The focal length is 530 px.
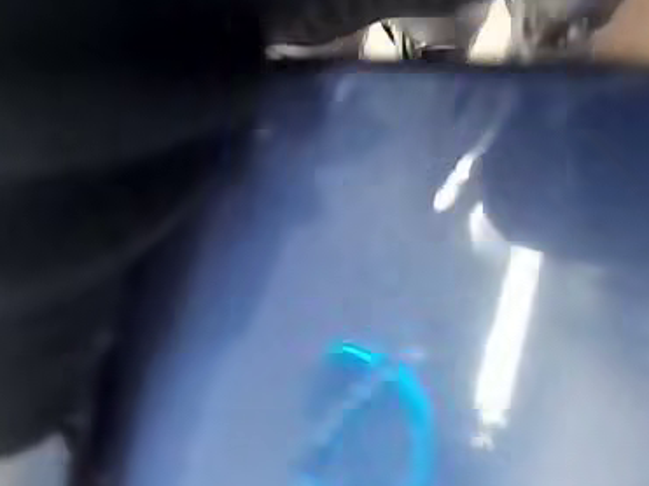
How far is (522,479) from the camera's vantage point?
165 millimetres

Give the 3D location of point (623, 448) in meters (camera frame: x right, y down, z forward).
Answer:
(0.089, 0.061, 0.151)

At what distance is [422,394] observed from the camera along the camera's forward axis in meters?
0.185

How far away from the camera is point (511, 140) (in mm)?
169

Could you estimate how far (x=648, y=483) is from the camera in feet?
0.483

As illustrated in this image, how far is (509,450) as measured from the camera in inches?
6.61

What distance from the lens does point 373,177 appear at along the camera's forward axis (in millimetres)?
198

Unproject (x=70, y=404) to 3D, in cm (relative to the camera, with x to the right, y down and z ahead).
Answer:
(-9.5, 6.1, 19.3)

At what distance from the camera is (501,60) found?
17.2 centimetres

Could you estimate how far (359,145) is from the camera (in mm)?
200

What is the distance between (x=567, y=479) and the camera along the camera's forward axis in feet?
0.519

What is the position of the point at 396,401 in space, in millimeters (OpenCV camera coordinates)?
(26, 58, 189)
